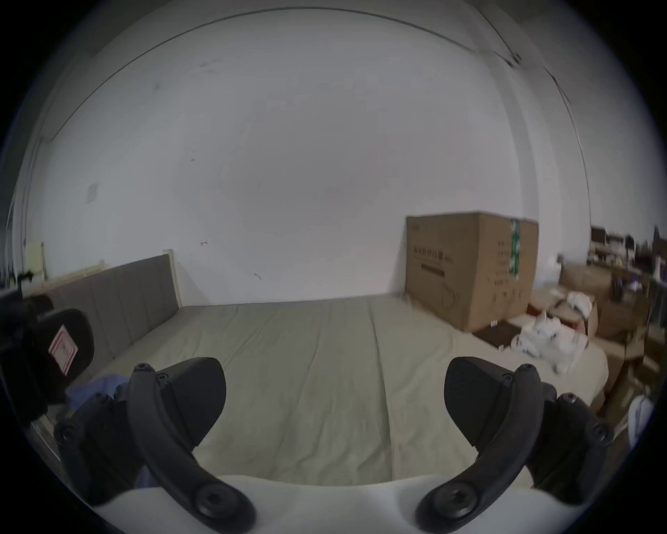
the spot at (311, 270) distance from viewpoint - 45.5 inches
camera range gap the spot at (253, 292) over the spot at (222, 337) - 15.5 inches
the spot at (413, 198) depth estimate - 45.4 inches
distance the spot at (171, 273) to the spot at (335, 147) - 50.4 inches
